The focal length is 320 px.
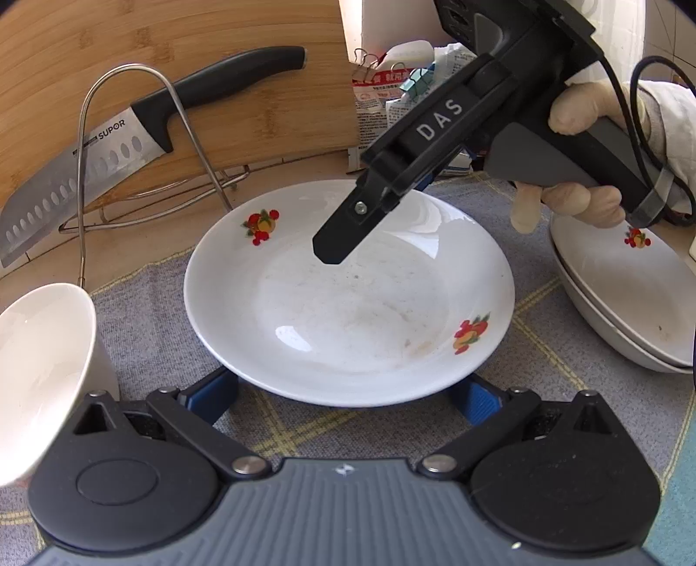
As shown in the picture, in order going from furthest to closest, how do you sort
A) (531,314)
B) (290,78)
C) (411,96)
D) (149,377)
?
1. (411,96)
2. (290,78)
3. (531,314)
4. (149,377)

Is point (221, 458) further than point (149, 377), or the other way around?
point (149, 377)

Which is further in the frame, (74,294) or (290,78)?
(290,78)

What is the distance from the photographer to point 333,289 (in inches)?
7.50

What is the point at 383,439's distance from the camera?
0.428 ft

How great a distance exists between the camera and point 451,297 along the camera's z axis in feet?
0.599

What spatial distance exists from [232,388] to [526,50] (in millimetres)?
198

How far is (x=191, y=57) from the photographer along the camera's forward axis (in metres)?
0.173

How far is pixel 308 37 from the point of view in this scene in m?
0.201

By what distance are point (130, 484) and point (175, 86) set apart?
224 mm

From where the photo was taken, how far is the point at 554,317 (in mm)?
181

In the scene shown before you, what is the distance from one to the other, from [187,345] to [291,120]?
0.585 ft

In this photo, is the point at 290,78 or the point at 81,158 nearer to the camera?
the point at 81,158

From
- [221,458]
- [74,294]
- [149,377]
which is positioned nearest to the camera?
[221,458]

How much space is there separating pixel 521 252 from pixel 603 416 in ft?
0.627

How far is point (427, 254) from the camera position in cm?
21.0

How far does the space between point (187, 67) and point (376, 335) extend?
0.754ft

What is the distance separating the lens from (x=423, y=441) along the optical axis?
129 millimetres

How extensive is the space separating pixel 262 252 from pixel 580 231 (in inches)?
9.97

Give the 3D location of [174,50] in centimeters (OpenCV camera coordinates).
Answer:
(-12.7, -18.0, 16.6)

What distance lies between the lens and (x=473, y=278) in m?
0.179

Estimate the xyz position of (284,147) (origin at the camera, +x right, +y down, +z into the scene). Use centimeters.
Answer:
(-4.6, -11.0, 22.9)

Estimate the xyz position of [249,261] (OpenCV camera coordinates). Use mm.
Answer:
(-60, -20, 200)
